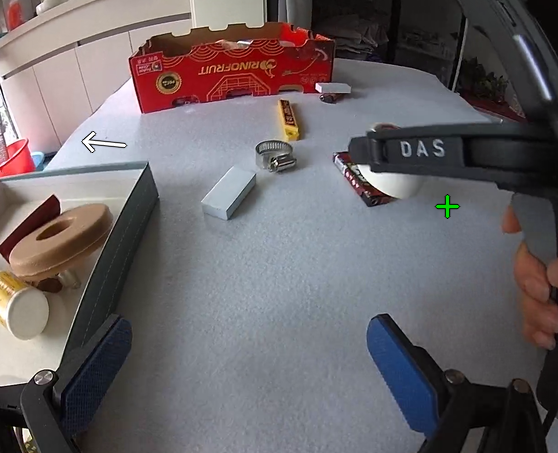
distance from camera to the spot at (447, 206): 232 mm
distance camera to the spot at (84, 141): 295 mm
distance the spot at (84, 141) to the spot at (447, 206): 429 mm
